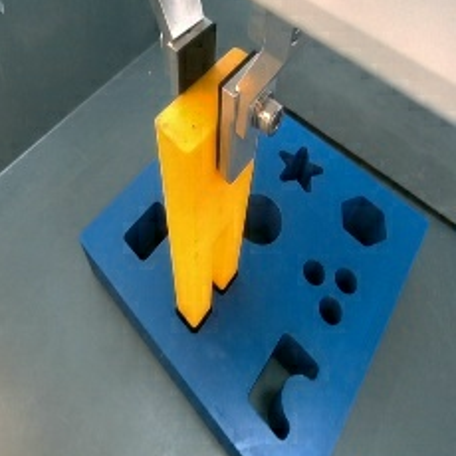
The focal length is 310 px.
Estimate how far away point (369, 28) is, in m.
0.064
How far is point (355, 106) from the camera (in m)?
0.371
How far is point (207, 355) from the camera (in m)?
0.230
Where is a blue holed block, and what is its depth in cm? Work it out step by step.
Position in the image: (280, 359)
Edges: (166, 365), (395, 194)
Size in pixels = sqrt((395 - 166)^2 + (365 - 194)^2) = 286 px
Actual size ≈ 24.4 cm
Depth = focal length * actual size / size in pixels = 310 * 24.4 / 286 = 26.4 cm
